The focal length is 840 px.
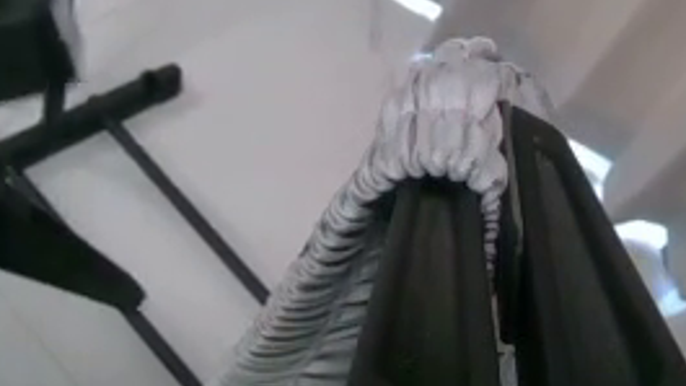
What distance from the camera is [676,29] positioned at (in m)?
1.135

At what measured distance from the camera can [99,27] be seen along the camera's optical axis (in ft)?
4.087

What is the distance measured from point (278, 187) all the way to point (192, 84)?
206mm

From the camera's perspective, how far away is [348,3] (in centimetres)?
143.7

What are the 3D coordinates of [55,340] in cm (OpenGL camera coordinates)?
(-32.5, -16.7, -98.5)

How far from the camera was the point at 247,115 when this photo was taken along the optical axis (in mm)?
1241

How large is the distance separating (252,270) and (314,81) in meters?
0.355

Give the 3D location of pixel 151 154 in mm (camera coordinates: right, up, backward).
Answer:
(-258, 54, -1158)

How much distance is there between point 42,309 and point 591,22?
0.846 m

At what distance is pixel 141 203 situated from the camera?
43.74 inches

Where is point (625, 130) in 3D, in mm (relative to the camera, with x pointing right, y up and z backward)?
(448, 99, -1285)

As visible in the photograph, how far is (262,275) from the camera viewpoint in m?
1.106

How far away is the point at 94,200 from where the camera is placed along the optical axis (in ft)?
3.588

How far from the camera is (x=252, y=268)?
3.644ft

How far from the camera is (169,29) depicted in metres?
1.281
